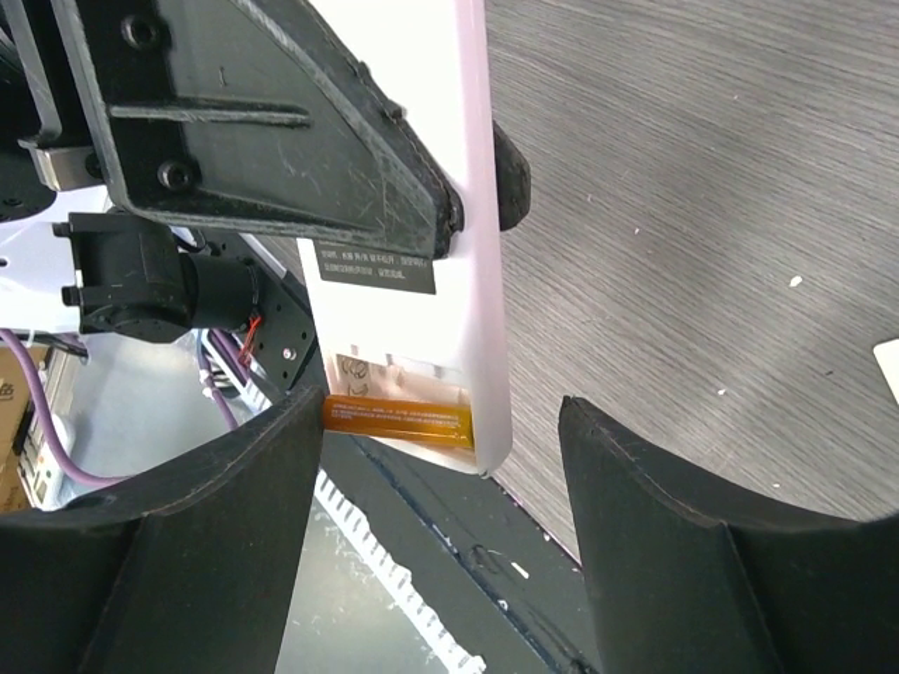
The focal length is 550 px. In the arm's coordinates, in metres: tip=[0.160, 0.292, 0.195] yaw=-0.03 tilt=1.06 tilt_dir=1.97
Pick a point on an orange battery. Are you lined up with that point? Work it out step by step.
Orange battery: at (401, 420)
Going straight down, the gripper lands at: (441, 403)
Gap right in the image ≈ 0.001 m
Gap up in the image ≈ -0.004 m
Image right, in the arm's axes = (cos(yaw), sin(yaw)) = (cos(-0.03), sin(-0.03)) = (1.000, -0.030)
Image up, in the arm's axes = (-sin(yaw), cos(yaw)) = (0.030, 1.000)
Move = gap right · image right + gap up · image up = 0.001 · (1.000, -0.030) + (-0.004) · (0.030, 1.000) = (0.001, -0.004) m
Goal = tip + move = (0.160, 0.292) + (0.001, -0.004) = (0.161, 0.288) m
Distance to move = √(0.001² + (-0.004)²) = 0.004 m
Lined up (within 0.02 m)? 0.004 < 0.02, so yes
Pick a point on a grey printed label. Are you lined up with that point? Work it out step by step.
Grey printed label: at (375, 266)
Going straight down, the gripper lands at: (441, 403)
Gap right in the image ≈ 0.005 m (measured in the arm's xy plane; from this camera angle, the point appears left of the landing spot)
Gap up in the image ≈ 0.032 m
Image right, in the arm's axes = (cos(yaw), sin(yaw)) = (cos(-0.03), sin(-0.03)) = (1.000, -0.030)
Image up, in the arm's axes = (-sin(yaw), cos(yaw)) = (0.030, 1.000)
Move = gap right · image right + gap up · image up = 0.005 · (1.000, -0.030) + 0.032 · (0.030, 1.000) = (0.006, 0.032) m
Goal = tip + move = (0.160, 0.292) + (0.006, 0.032) = (0.166, 0.324) m
Distance to move = √(0.006² + 0.032²) = 0.033 m
Lined up (within 0.02 m)? 0.033 ≥ 0.02, so no
